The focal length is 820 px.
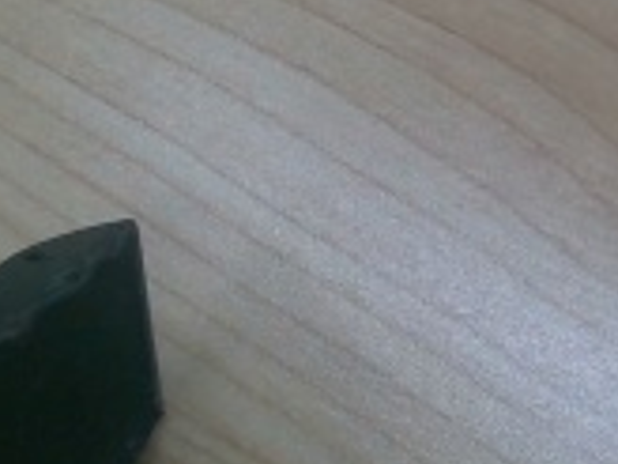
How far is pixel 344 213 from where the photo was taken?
0.110m

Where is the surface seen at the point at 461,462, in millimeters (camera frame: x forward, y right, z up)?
(94, 18, -27)

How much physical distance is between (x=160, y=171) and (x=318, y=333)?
0.107 ft

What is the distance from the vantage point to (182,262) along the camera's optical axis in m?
0.111

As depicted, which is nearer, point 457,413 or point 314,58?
point 457,413

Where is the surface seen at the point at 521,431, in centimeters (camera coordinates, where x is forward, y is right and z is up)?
(9.4, 2.5, -2.3)

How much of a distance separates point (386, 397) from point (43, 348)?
4.1 centimetres

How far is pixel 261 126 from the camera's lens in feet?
0.385

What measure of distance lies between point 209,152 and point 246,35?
2.0 cm

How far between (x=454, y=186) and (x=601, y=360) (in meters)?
0.030

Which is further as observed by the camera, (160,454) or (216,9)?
(216,9)

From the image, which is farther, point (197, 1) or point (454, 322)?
point (197, 1)

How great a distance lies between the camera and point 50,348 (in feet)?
0.244

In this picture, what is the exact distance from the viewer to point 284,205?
112 millimetres

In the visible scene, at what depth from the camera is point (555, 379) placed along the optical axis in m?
0.095

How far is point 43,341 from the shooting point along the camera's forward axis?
7.3 centimetres

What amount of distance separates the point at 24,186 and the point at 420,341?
0.191 feet

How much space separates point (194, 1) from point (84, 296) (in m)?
0.064

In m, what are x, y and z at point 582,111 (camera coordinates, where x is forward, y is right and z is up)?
(0.109, 0.038, 0.017)

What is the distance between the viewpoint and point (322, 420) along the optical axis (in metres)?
0.099

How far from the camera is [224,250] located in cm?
11.1
